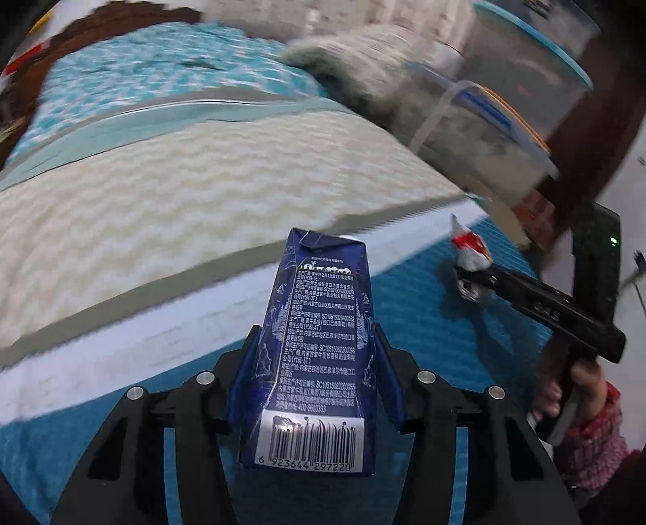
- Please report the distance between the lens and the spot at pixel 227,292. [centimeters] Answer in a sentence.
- Relative to the camera, the spot at pixel 227,292 sits at a depth of 15.1 centimeters.
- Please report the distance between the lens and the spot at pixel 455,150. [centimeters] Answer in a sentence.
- Relative to the camera, the spot at pixel 455,150 sits at a depth of 49.6 centimeters.
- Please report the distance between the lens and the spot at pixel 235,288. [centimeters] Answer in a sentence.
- Relative to the camera, the spot at pixel 235,288 sits at a depth of 15.5 centimeters.
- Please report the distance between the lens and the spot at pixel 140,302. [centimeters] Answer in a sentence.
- Relative to the camera, the spot at pixel 140,302 sits at a depth of 12.9 centimeters.
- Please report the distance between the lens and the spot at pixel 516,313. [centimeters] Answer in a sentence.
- Relative to the camera, the spot at pixel 516,313 sits at a depth of 22.7 centimeters.
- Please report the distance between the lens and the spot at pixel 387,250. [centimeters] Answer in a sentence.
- Relative to the camera, the spot at pixel 387,250 sits at a depth of 21.8 centimeters.
